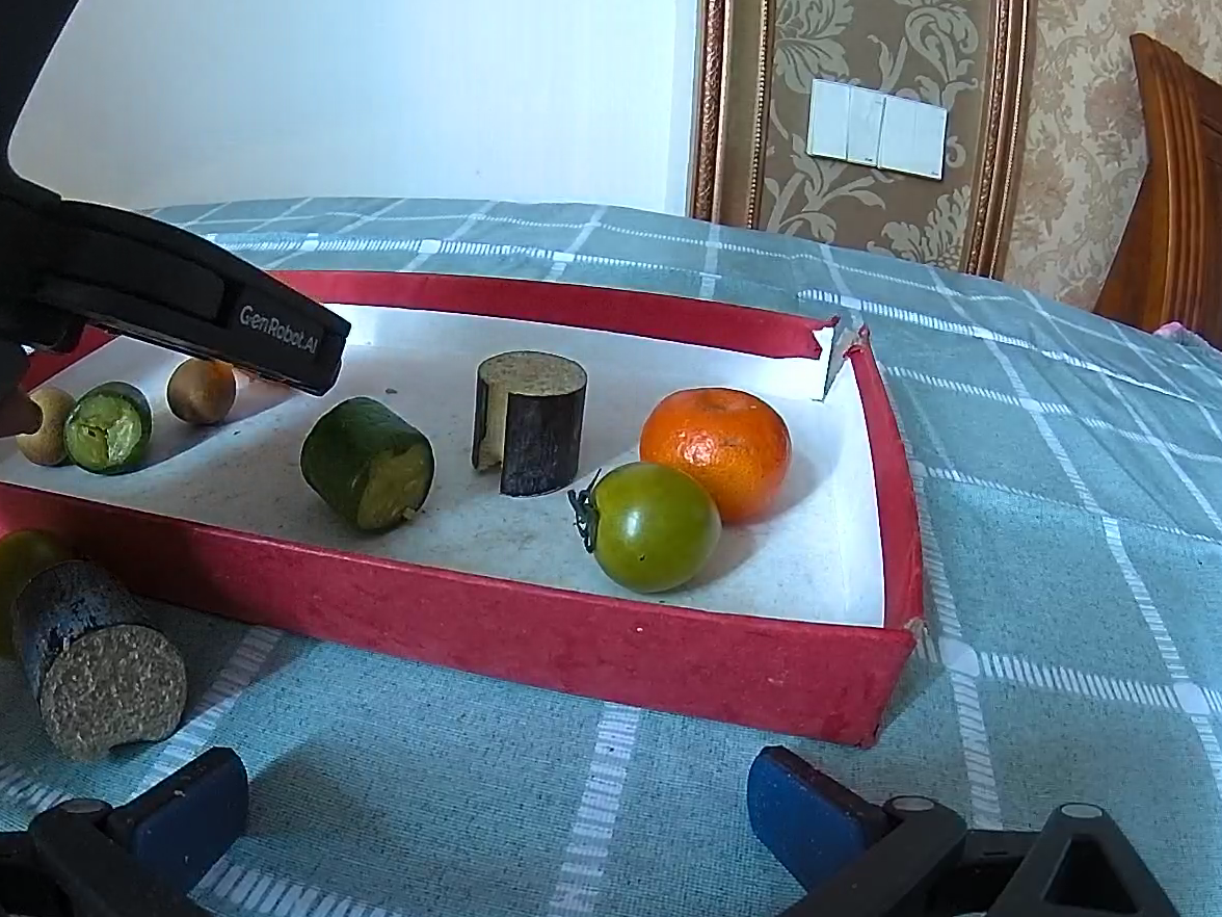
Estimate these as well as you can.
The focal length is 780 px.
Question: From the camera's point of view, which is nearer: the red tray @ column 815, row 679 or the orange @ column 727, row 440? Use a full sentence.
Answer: In the depth comparison of the red tray @ column 815, row 679 and the orange @ column 727, row 440, the closer one is the red tray.

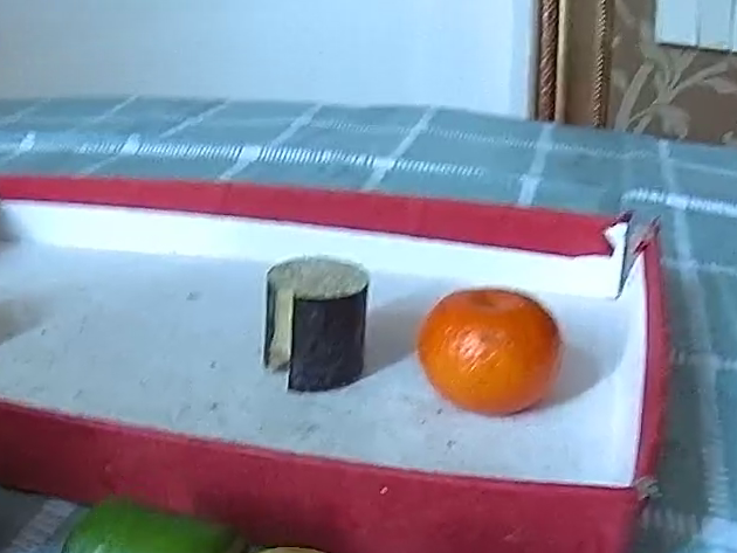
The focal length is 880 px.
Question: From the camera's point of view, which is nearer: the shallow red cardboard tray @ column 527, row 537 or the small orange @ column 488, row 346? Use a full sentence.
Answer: In the depth comparison of the shallow red cardboard tray @ column 527, row 537 and the small orange @ column 488, row 346, the closer one is the shallow red cardboard tray.

